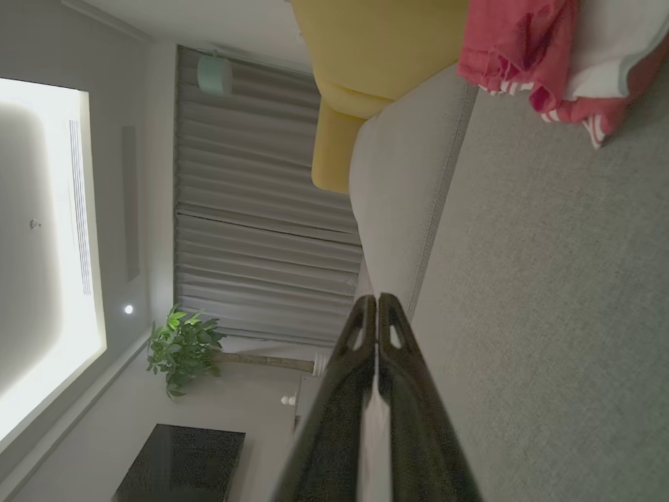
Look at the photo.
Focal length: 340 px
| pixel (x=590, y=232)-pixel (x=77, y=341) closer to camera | pixel (x=590, y=232) |
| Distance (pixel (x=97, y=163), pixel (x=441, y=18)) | 10.5 feet |
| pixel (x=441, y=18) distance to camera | 1.6 feet |
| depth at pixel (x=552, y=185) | 0.6 feet |
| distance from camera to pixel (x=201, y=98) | 11.5 feet |
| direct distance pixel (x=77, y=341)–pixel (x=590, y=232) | 11.3 feet |
